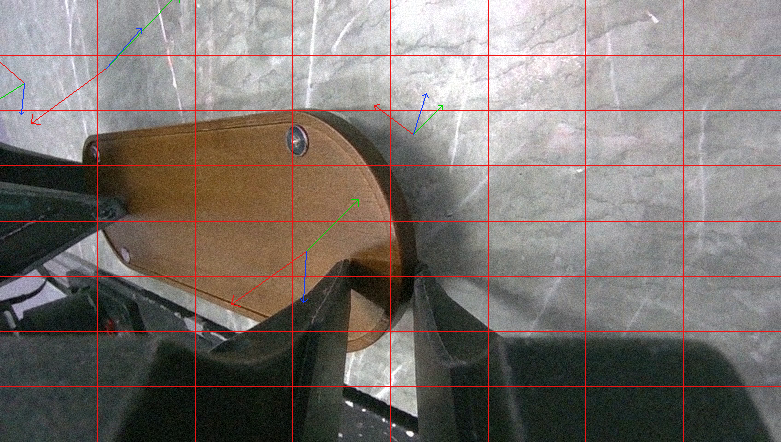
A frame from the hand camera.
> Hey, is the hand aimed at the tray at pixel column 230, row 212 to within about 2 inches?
No
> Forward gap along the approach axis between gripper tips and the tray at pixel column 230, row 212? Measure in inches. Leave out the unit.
1.7
